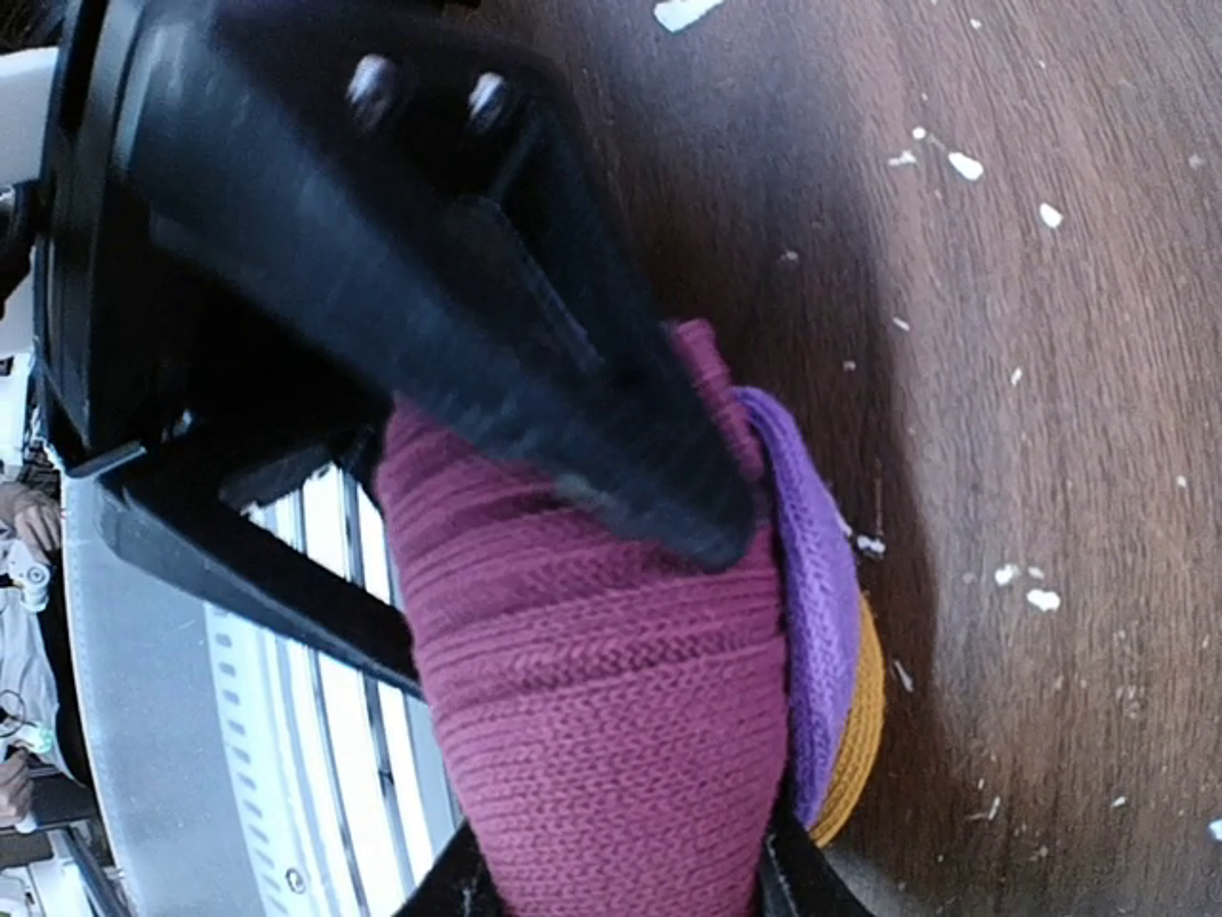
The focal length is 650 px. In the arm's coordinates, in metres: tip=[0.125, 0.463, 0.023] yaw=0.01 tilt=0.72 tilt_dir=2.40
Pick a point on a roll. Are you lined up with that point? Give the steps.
Roll: at (604, 705)
Going straight down, the gripper lands at: (673, 771)
Gap right in the image ≈ 0.018 m (as if seen from straight overhead; perspective puts the point's pixel left of the landing spot)
Gap up in the image ≈ 0.029 m
Image right, in the arm's axes = (cos(yaw), sin(yaw)) = (cos(0.01), sin(0.01)) = (1.000, 0.010)
Image up, in the arm's axes = (-sin(yaw), cos(yaw)) = (-0.010, 1.000)
Move = gap right × image right + gap up × image up = 0.018 × (1.000, 0.010) + 0.029 × (-0.010, 1.000) = (0.018, 0.029) m
Goal = tip + move = (0.125, 0.463) + (0.018, 0.029) = (0.143, 0.492) m
Length of the move = √(0.018² + 0.029²) = 0.034 m
Lined up (within 0.02 m)? 0.034 ≥ 0.02, so no
